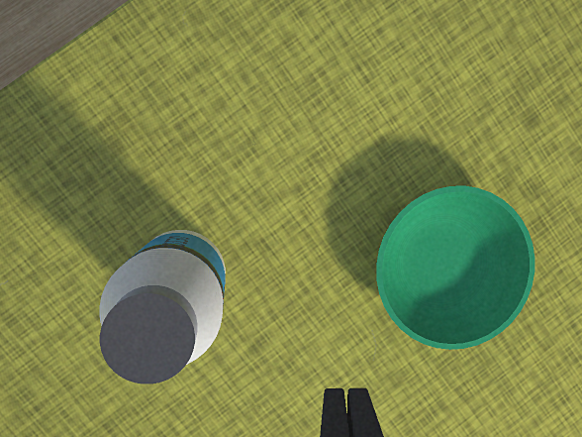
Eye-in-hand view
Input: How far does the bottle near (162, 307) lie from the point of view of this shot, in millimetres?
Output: About 183 mm.
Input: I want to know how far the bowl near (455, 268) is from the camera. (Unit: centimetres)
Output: About 31.0 cm.
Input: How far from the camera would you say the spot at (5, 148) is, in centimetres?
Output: About 28.6 cm.
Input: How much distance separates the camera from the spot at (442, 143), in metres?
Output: About 0.308 m.
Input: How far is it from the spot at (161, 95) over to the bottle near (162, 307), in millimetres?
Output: About 144 mm.
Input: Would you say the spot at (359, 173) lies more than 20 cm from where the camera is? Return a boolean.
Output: True
